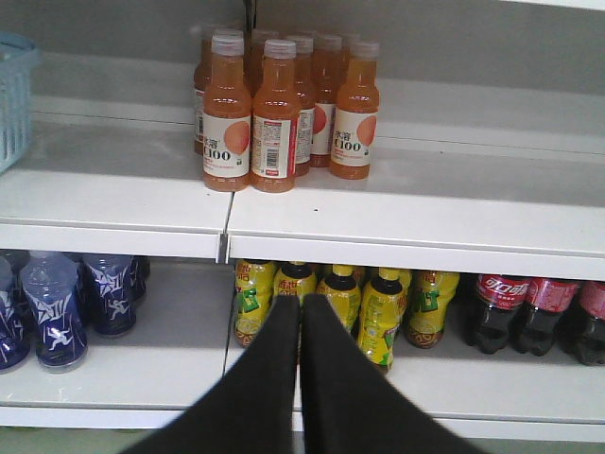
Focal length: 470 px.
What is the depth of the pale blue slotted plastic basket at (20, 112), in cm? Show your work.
Actual span ≈ 17.6 cm
Edge pixels: (20, 36), (20, 157)
Span in pixels = 157 - 36 = 121 px
Distance = focal length * actual span / span in pixels = 470 * 17.6 / 121 = 68.4 cm
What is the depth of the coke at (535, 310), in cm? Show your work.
Actual span ≈ 6.3 cm
Edge pixels: (523, 305), (558, 321)
Span in pixels = sqrt((558 - 523)^2 + (321 - 305)^2) = 38 px
Distance = focal length * actual span / span in pixels = 470 * 6.3 / 38 = 77.9 cm
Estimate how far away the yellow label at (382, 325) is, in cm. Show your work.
Actual span ≈ 5.4 cm
Edge pixels: (360, 321), (396, 329)
Span in pixels = sqrt((396 - 360)^2 + (329 - 321)^2) = 37 px
Distance = focal length * actual span / span in pixels = 470 * 5.4 / 37 = 68.6 cm
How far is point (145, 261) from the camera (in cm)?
90.0
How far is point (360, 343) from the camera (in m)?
0.731
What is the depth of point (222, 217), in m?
0.582
